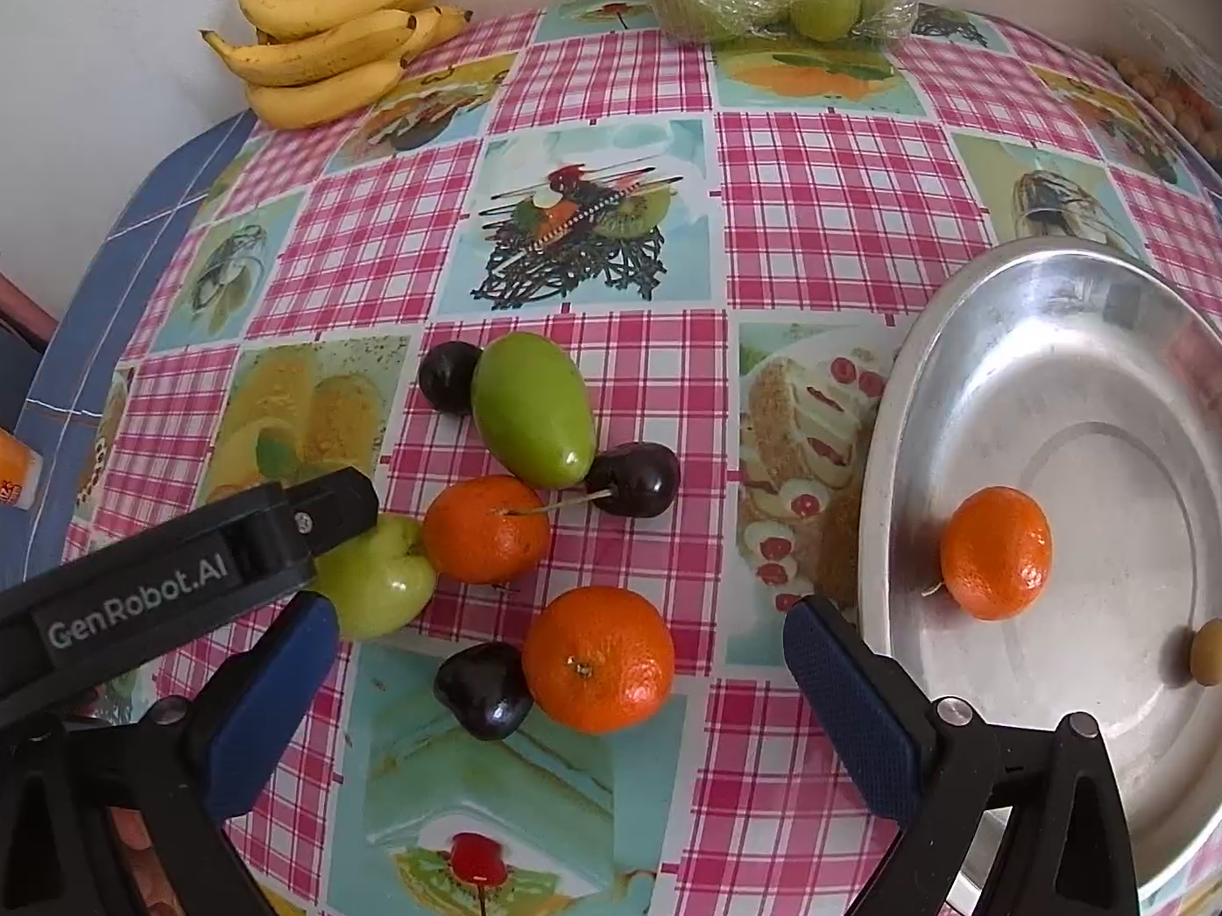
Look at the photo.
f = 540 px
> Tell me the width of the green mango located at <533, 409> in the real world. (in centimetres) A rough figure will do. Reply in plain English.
The physical width of the green mango located at <533, 409> comes out to 3 centimetres.
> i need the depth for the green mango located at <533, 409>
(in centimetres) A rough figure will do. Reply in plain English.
Along the camera's viewing axis, the green mango located at <533, 409> is 15 centimetres out.
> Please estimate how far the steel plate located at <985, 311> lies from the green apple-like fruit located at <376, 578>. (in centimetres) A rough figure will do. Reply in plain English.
Going straight from the steel plate located at <985, 311> to the green apple-like fruit located at <376, 578> covers 21 centimetres.
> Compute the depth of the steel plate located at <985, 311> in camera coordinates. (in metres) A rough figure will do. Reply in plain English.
From the lens, the steel plate located at <985, 311> is about 0.13 metres away.
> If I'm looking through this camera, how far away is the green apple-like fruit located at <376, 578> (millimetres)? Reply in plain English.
Relative to the camera, the green apple-like fruit located at <376, 578> sits at a depth of 146 millimetres.
